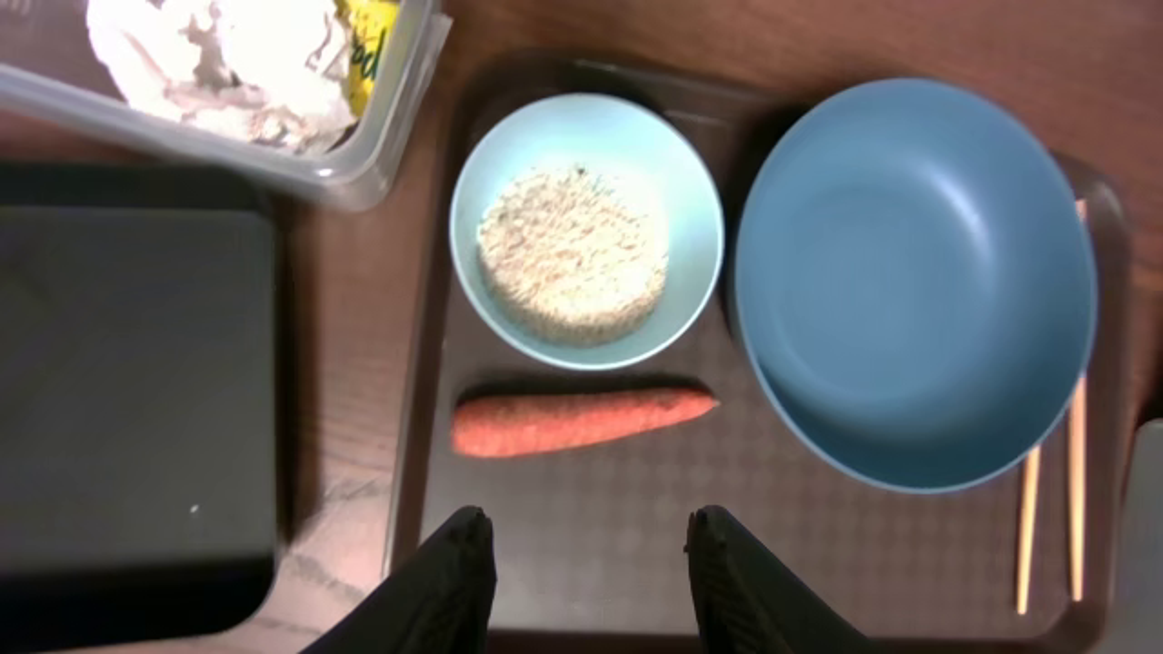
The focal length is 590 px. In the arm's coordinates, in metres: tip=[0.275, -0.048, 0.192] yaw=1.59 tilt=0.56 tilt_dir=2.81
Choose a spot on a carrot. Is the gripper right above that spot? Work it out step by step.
Carrot: at (506, 426)
Going straight down, the gripper lands at: (502, 426)
Error right in the picture ≈ 0.001 m
Error up in the picture ≈ 0.000 m
Picture right, in the arm's axes = (cos(yaw), sin(yaw)) = (cos(1.59), sin(1.59)) = (-0.019, 1.000)
Picture up, in the arm's axes = (-sin(yaw), cos(yaw)) = (-1.000, -0.019)
Move = error right · picture right + error up · picture up = 0.001 · (-0.019, 1.000) + 0.000 · (-1.000, -0.019) = (0.000, 0.001) m
Target = tip + move = (0.275, -0.048) + (0.000, 0.001) = (0.275, -0.047) m
Distance to move = √(0.000² + 0.001²) = 0.001 m
Lined up (within 0.02 m)? 0.001 < 0.02, so yes
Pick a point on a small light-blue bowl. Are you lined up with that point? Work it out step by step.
Small light-blue bowl: at (587, 129)
Going straight down, the gripper lands at: (502, 426)
Error right in the picture ≈ 0.036 m
Error up in the picture ≈ 0.136 m
Picture right, in the arm's axes = (cos(yaw), sin(yaw)) = (cos(1.59), sin(1.59)) = (-0.019, 1.000)
Picture up, in the arm's axes = (-sin(yaw), cos(yaw)) = (-1.000, -0.019)
Move = error right · picture right + error up · picture up = 0.036 · (-0.019, 1.000) + 0.136 · (-1.000, -0.019) = (-0.137, 0.033) m
Target = tip + move = (0.275, -0.048) + (-0.137, 0.033) = (0.138, -0.015) m
Distance to move = √((-0.137)² + 0.033²) = 0.141 m
Lined up (within 0.02 m)? 0.141 ≥ 0.02, so no
